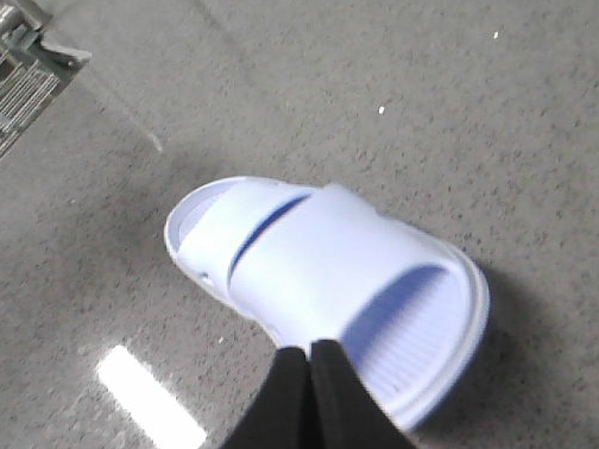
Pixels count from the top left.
**Question:** need distance pixel (44, 202) to pixel (197, 389)
Answer in centimetres. Digits only.
**Answer:** 37.8

**Question:** Do you have the slippers in sight? (Y/N)
**Answer:** Y.

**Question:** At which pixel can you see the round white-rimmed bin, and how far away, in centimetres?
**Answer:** Not in view.

**Question:** Calculate the distance from pixel (348, 50) to pixel (407, 291). Answer in centimetres. Digits only.
**Answer:** 33.3

